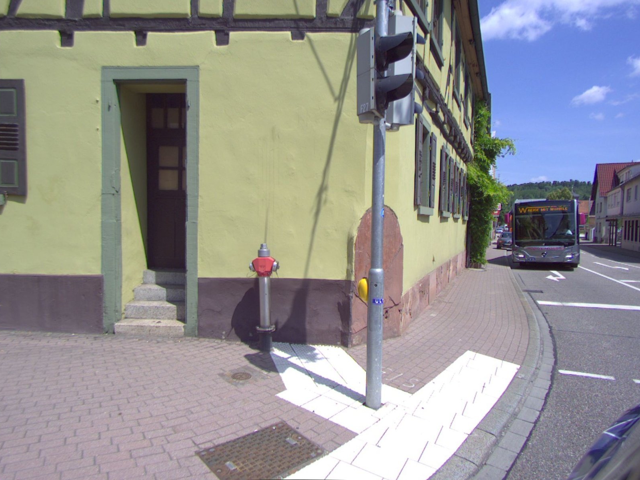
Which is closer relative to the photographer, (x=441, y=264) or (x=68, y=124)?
(x=68, y=124)

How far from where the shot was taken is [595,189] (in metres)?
66.7

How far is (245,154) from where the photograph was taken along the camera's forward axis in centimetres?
485

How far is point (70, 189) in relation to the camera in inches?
191

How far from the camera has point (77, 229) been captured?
4.87 m

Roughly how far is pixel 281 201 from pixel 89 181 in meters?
2.45

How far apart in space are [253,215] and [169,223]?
1.81 m

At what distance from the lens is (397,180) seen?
5.24m

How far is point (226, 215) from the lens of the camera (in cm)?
489

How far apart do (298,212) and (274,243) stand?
1.55ft

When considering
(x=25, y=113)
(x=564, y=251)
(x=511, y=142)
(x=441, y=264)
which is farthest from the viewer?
(x=564, y=251)

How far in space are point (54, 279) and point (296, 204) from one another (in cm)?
320

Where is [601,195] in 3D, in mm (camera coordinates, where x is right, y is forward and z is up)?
(44477, 65648, 6887)

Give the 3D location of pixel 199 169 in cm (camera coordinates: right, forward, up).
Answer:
(-149, 481, 85)

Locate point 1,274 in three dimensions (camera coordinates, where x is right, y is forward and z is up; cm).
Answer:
(-406, 483, -42)

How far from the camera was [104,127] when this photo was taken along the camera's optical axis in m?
4.80

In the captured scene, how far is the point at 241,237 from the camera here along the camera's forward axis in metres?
4.92

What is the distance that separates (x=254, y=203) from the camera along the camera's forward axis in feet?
16.0

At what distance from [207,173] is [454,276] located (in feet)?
29.9

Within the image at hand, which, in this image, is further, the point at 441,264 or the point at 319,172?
the point at 441,264

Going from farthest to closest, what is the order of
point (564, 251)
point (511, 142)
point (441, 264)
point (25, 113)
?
point (564, 251) > point (511, 142) > point (441, 264) > point (25, 113)

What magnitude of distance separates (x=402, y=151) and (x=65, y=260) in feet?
14.9

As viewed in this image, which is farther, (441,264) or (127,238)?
(441,264)
